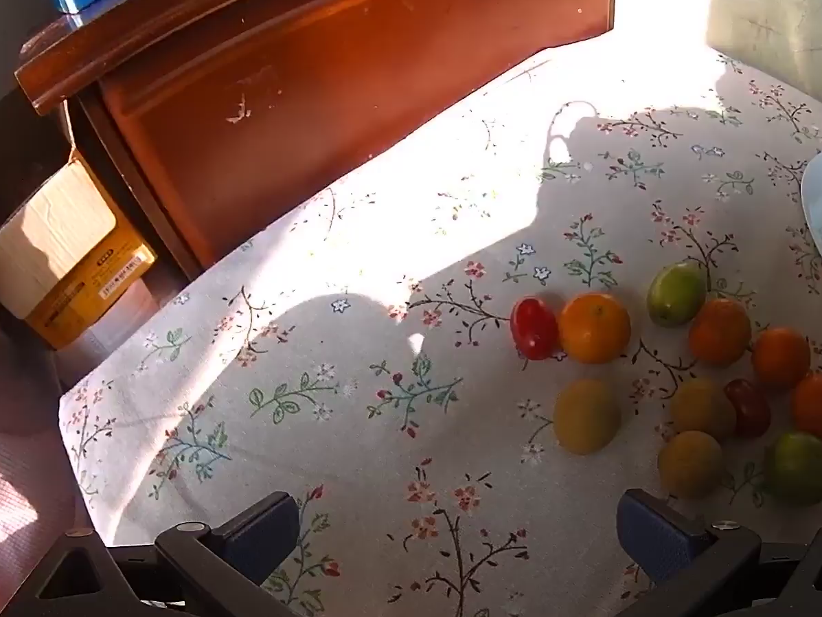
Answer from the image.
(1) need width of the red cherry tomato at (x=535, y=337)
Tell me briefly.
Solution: 2.1 centimetres
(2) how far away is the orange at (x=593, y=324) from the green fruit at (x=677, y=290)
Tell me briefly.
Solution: I get 4.7 centimetres.
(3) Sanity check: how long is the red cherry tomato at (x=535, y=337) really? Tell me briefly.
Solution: It's 2.9 centimetres long.
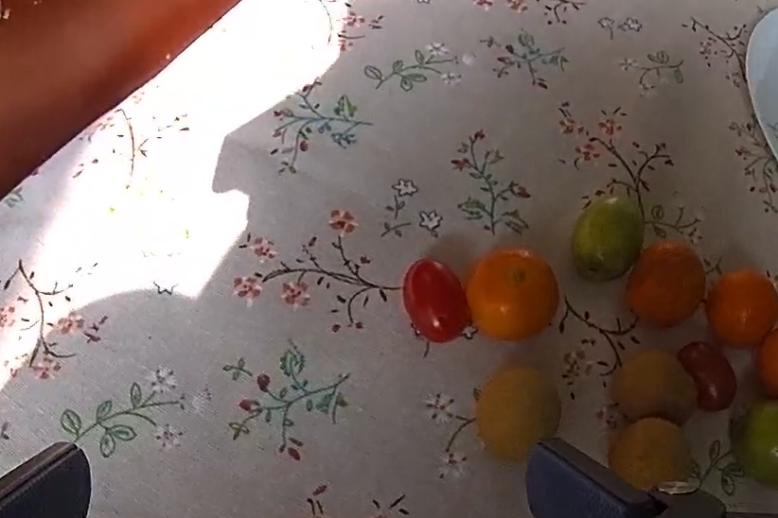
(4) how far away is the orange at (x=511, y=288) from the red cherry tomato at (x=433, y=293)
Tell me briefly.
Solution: I get 2.7 centimetres.
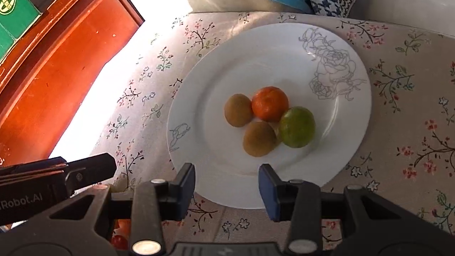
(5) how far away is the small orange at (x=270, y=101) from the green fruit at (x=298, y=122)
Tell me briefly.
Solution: I get 3.6 centimetres.
